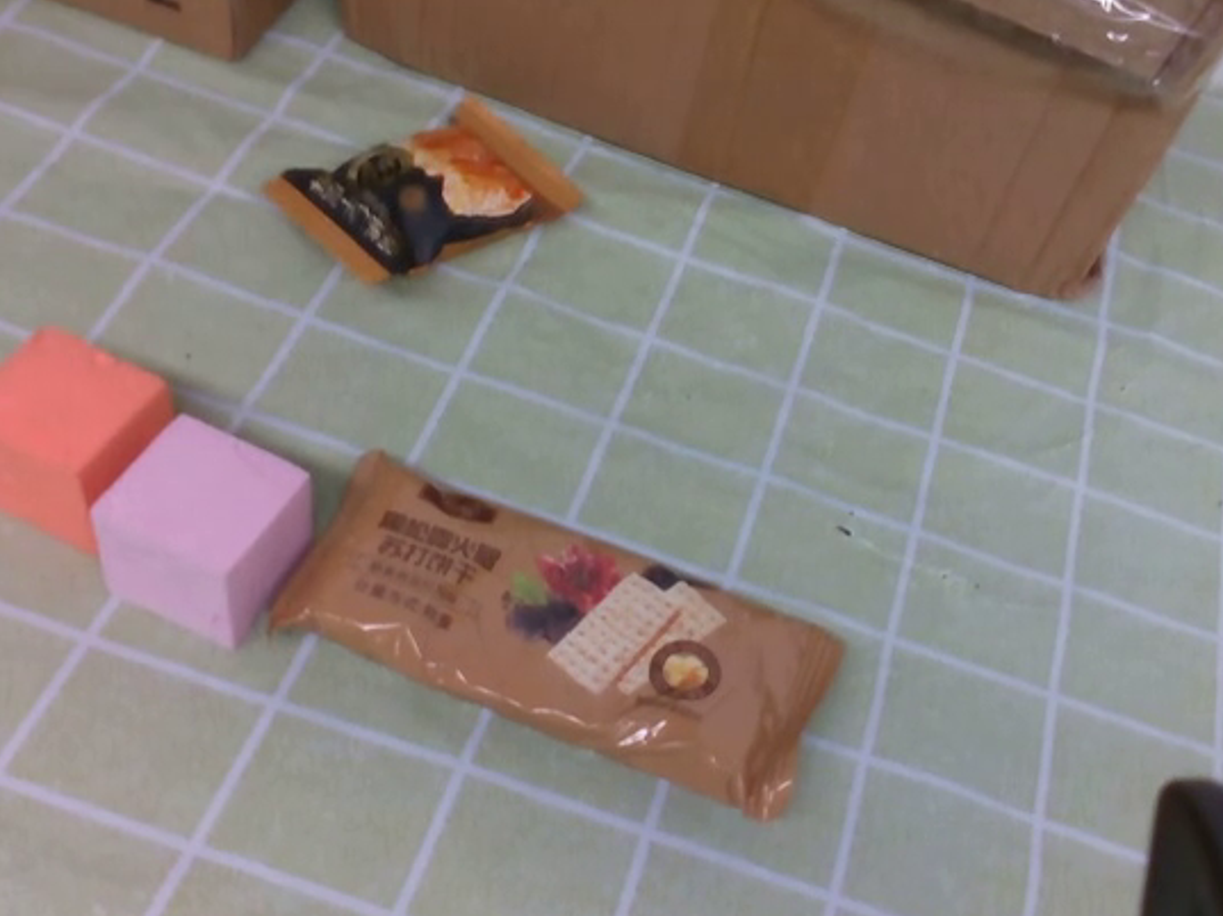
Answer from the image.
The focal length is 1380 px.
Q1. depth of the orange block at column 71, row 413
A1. 0.334 m

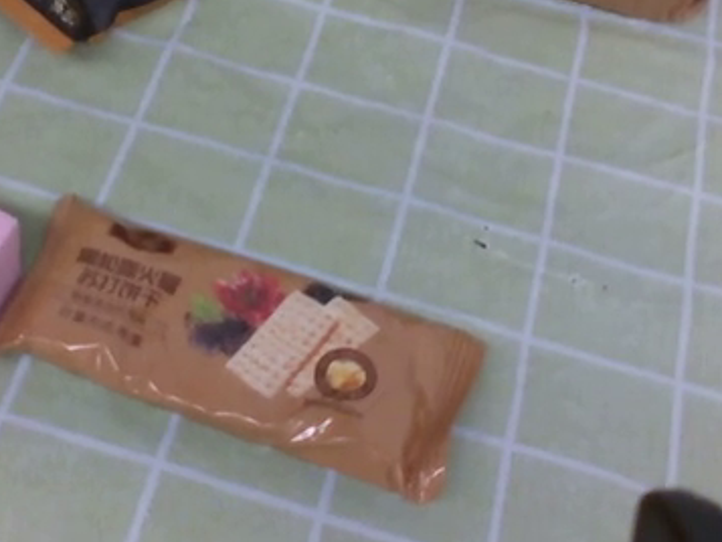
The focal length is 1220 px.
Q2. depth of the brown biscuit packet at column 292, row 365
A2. 0.354 m

